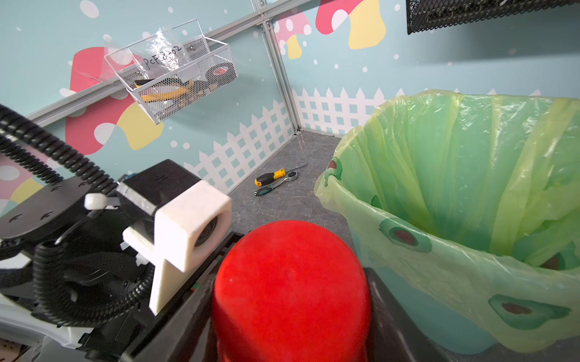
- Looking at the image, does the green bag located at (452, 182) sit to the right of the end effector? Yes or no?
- Yes
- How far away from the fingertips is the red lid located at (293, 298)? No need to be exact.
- Around 17 mm
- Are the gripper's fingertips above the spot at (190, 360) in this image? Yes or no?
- Yes
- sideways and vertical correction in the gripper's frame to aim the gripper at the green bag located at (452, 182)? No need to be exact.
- Right by 244 mm / down by 55 mm
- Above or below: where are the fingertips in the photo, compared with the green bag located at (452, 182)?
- Below
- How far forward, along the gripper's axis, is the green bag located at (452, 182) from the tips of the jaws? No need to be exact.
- Around 202 mm
